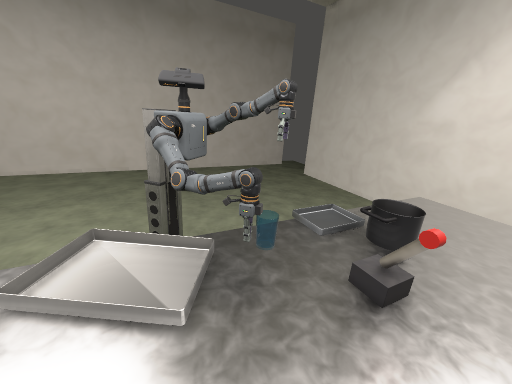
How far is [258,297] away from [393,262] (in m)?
0.39

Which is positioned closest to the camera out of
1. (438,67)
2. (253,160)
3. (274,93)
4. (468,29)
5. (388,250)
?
(388,250)

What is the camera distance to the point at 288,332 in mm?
540

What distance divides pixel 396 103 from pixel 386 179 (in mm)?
1202

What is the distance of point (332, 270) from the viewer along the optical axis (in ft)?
2.53

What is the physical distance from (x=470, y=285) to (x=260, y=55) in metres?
5.97

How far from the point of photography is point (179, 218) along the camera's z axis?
1.54 metres

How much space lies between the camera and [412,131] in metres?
3.42

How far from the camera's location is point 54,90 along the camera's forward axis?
13.365 ft

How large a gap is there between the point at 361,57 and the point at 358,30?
1.582 ft

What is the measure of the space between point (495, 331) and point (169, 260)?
0.92 metres

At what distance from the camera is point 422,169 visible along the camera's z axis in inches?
131.66

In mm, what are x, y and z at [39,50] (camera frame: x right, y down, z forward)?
(-3618, -2364, 3837)

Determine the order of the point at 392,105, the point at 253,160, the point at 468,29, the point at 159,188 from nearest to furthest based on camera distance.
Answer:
1. the point at 159,188
2. the point at 468,29
3. the point at 392,105
4. the point at 253,160

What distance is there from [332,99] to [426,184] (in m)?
2.45

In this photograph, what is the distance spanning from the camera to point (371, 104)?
3965 millimetres

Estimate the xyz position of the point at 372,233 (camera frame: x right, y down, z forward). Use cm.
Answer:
(48.7, 17.3, 95.9)

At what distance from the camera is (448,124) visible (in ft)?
9.90

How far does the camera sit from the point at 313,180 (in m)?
5.22

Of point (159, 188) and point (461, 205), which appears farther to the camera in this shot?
point (461, 205)

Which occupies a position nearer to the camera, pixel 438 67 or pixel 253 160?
pixel 438 67

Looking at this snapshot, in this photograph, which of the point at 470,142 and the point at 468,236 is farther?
the point at 470,142

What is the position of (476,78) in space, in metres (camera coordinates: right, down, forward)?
(2.625, -1.351, 2.734)
